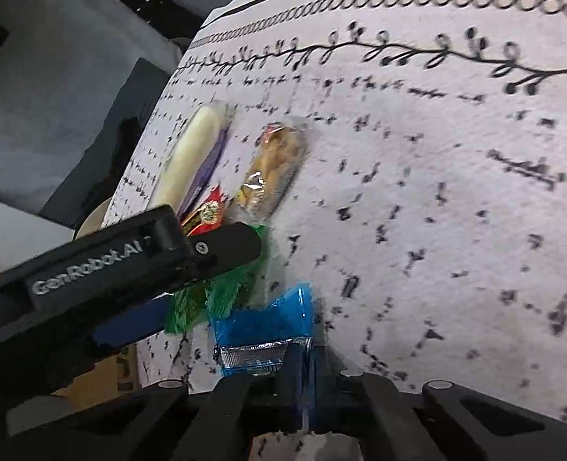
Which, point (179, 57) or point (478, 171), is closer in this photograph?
point (478, 171)

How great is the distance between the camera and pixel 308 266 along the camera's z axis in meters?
0.185

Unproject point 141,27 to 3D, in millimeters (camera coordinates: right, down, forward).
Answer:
(-698, -987, 1737)

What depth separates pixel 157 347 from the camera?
0.930 ft

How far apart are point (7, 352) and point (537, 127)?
178 mm

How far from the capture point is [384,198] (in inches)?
6.46

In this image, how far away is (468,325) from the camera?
120mm

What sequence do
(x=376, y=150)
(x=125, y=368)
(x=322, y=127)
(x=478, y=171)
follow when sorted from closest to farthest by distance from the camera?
(x=478, y=171) < (x=376, y=150) < (x=322, y=127) < (x=125, y=368)

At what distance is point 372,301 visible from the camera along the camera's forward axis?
152 mm

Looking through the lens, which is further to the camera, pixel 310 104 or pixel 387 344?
pixel 310 104

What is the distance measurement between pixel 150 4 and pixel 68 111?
2.092 ft

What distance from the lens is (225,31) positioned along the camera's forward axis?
0.381 metres

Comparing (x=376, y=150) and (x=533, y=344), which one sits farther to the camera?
(x=376, y=150)

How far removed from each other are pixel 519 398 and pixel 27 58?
2.077m

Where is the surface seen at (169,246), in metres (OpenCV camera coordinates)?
(-0.034, 0.004, 0.118)

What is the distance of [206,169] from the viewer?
30.2 cm

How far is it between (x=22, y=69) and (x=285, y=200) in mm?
1927

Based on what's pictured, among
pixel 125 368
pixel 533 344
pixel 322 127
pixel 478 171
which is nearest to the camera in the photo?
pixel 533 344

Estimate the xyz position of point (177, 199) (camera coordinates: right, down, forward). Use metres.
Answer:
(-0.079, -0.023, 0.298)

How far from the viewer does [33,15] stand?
144.7cm

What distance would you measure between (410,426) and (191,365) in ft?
0.627

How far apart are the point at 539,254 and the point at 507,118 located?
5.2cm

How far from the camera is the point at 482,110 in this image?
0.138 meters
